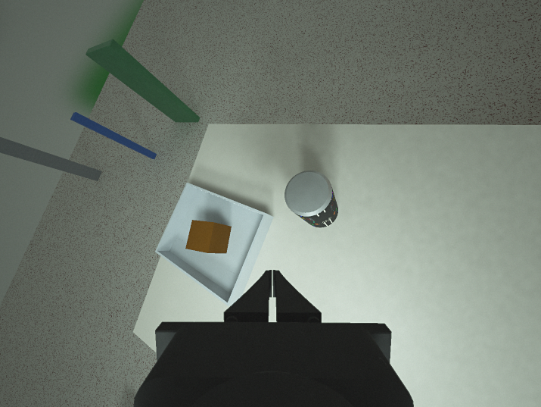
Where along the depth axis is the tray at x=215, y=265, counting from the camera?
It's about 16.6 inches away.
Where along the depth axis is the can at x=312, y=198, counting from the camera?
It's about 9.8 inches away.
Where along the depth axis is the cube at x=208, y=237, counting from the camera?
It's about 14.6 inches away.
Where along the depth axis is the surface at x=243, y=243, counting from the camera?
It's about 16.0 inches away.
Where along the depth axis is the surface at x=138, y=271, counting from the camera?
It's about 72.7 inches away.
